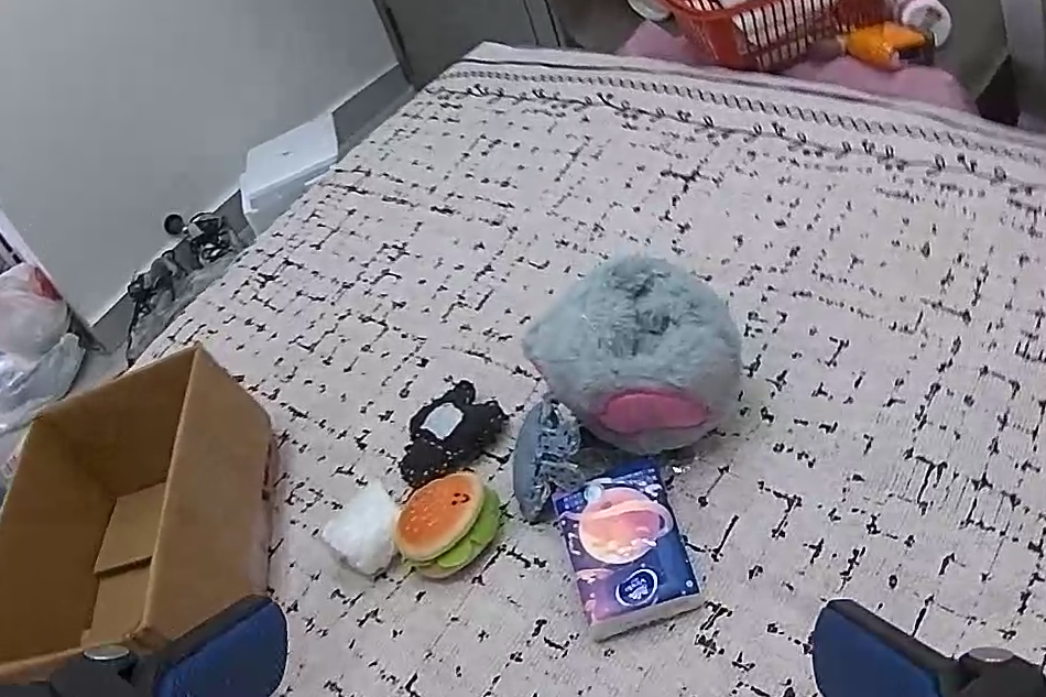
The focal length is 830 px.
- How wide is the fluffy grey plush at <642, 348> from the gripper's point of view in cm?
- 9.0 centimeters
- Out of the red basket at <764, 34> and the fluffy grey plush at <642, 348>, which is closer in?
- The fluffy grey plush
